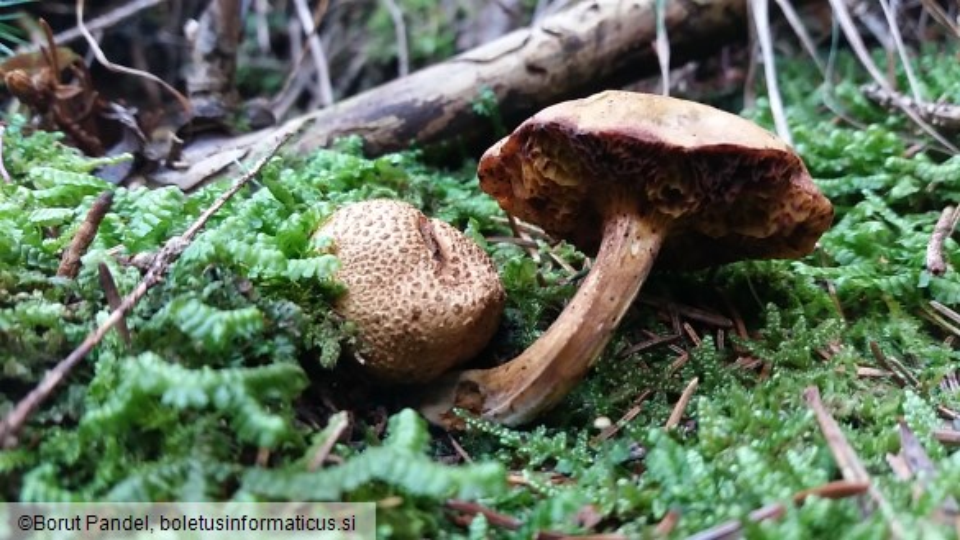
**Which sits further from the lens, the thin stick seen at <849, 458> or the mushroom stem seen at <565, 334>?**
I think the mushroom stem.

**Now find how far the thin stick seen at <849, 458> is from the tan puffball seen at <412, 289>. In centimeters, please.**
Estimated: 6 centimeters.

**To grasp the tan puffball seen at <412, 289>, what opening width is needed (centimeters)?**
It's about 3 centimeters across.

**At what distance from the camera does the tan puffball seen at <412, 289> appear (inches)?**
Approximately 6 inches.

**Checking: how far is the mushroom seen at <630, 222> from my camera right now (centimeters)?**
The camera is 17 centimeters from the mushroom seen at <630, 222>.

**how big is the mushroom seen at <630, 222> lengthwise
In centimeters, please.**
About 6 centimeters.

